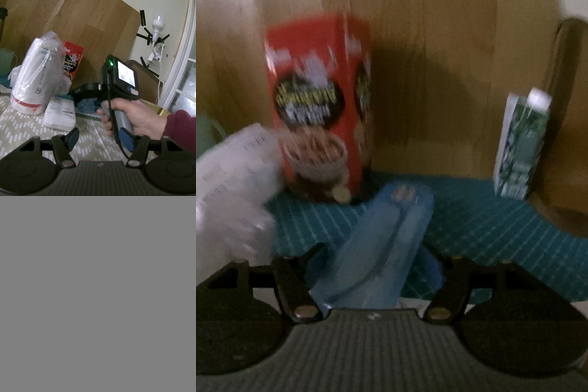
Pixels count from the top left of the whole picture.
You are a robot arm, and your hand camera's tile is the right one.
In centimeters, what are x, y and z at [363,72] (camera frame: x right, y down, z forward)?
(-2.3, -10.4, 16.7)

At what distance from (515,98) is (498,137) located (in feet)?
0.206

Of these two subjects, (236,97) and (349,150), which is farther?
(236,97)

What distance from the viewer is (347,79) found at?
0.145 meters

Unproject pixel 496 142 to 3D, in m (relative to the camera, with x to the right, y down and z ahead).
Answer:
(0.132, -0.067, 0.257)

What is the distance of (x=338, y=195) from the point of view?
8.29 inches

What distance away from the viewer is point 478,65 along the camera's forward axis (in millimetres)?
206

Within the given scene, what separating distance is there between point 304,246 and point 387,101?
18.0 centimetres

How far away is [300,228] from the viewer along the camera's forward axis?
194 millimetres

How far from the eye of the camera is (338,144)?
0.567 feet

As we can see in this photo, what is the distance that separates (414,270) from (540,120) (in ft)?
0.614

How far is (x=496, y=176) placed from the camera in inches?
10.00

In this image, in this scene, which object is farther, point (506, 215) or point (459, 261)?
point (506, 215)

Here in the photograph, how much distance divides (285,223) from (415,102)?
19.3 centimetres

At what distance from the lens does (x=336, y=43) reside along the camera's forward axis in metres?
0.126

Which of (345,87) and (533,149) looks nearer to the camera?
(345,87)

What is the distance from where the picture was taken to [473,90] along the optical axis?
225mm
